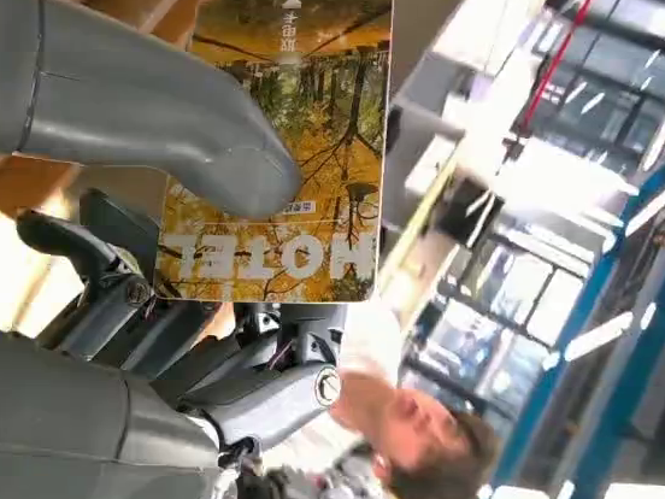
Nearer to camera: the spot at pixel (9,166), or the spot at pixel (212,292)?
The spot at pixel (212,292).
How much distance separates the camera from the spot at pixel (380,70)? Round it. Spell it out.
Thirteen centimetres.
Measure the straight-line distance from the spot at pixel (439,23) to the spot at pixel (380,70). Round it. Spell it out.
Thirty-four centimetres.
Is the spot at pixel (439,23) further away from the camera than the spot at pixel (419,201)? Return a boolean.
False
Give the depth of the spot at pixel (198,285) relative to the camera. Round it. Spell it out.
Thirteen centimetres.
